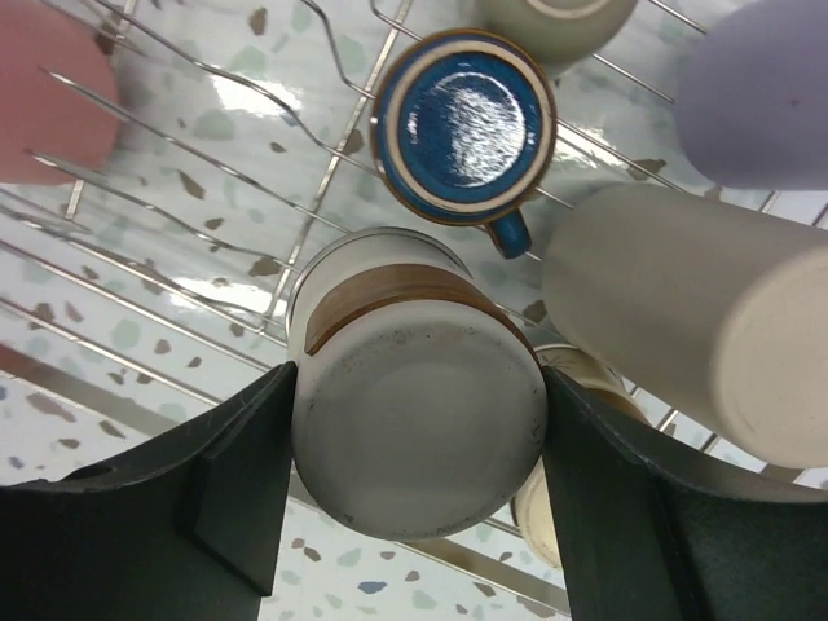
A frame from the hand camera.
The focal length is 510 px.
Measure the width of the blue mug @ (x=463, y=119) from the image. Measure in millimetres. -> 57 mm
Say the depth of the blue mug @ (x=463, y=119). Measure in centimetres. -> 15.4 cm
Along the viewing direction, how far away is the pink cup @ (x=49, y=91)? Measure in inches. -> 7.5 in
